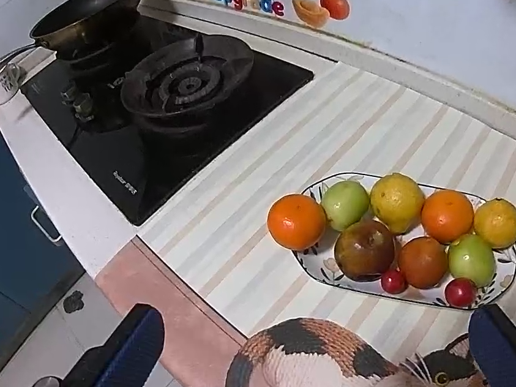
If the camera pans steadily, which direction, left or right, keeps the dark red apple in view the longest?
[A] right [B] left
[A] right

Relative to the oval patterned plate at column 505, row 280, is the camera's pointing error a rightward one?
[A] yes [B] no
[B] no

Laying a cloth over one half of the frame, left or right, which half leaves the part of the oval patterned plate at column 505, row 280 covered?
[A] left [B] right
[B] right

